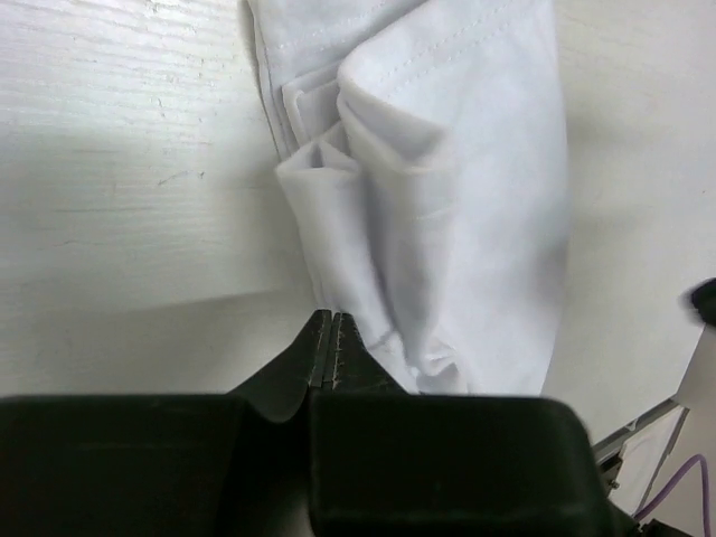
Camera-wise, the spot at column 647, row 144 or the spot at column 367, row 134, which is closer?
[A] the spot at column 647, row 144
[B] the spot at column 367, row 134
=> B
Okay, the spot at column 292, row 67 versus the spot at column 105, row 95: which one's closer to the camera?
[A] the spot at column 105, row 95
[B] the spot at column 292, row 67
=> A
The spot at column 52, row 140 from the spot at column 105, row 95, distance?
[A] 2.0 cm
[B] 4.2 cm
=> A
